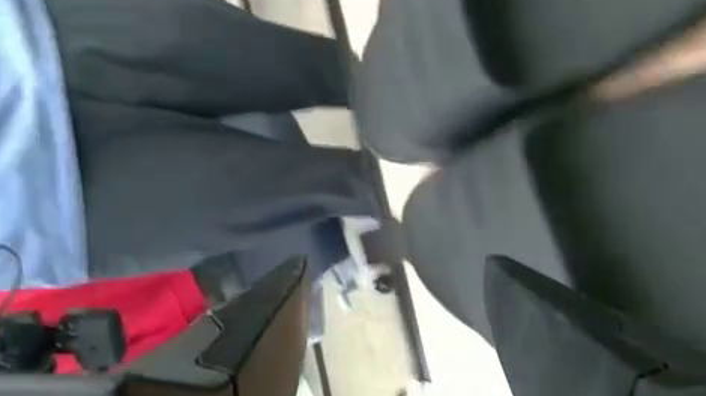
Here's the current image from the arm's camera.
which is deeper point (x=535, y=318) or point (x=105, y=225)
Point (x=105, y=225)
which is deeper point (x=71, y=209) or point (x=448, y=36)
Point (x=71, y=209)
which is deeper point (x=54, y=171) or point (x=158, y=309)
Point (x=158, y=309)
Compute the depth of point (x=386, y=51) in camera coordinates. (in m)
Around 0.229 metres
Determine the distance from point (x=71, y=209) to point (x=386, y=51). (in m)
Around 0.432 metres
